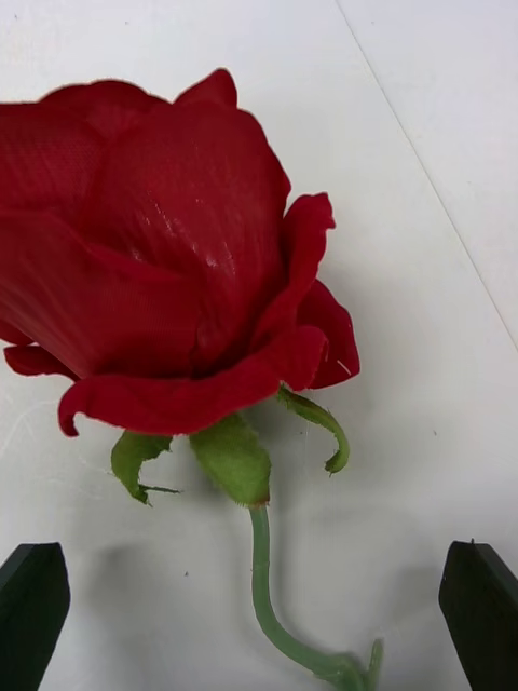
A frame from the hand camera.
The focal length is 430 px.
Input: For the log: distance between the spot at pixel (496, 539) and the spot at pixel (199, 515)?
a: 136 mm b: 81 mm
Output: b
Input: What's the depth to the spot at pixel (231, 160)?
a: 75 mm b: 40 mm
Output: a
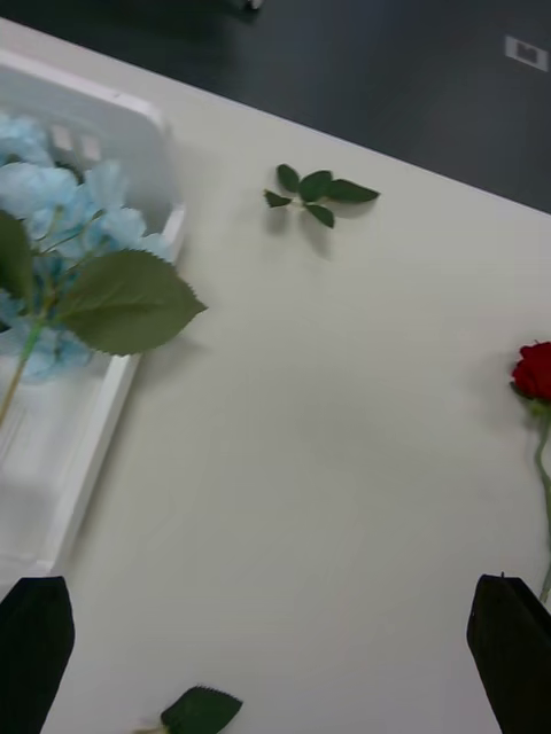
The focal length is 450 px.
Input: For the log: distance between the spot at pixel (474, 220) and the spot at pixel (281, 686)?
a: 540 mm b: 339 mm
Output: a
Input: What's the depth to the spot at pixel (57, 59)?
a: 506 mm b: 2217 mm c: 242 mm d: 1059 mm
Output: a
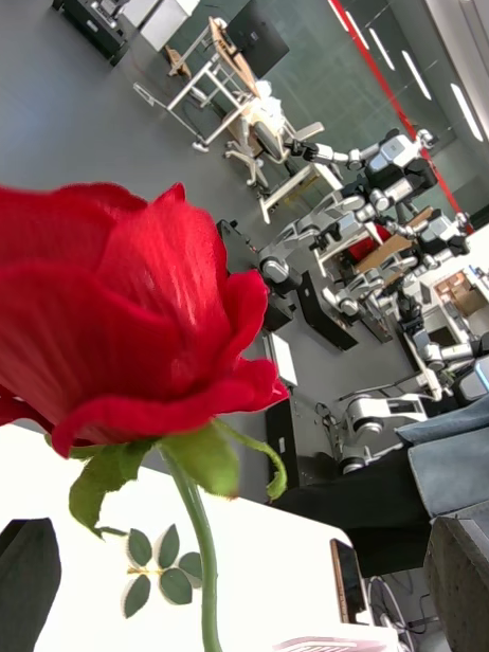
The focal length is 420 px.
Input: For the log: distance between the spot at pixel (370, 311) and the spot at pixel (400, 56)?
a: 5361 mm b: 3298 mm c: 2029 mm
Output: b
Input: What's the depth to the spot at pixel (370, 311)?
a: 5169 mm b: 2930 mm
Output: a
